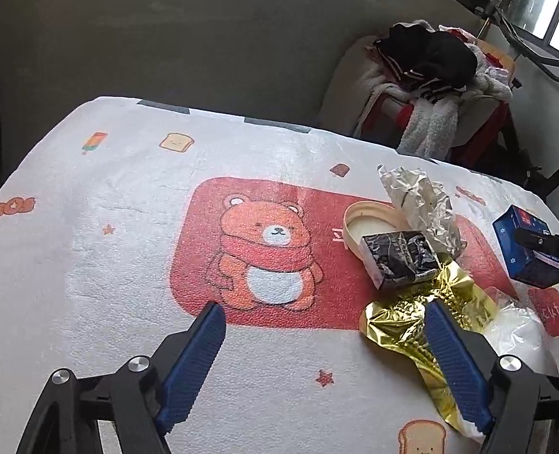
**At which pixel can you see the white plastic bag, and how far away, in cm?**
517,332, 15 centimeters

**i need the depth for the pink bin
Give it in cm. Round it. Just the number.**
Not in frame.

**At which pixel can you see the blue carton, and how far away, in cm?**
522,253, 23 centimeters

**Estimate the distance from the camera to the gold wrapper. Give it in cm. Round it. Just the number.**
21

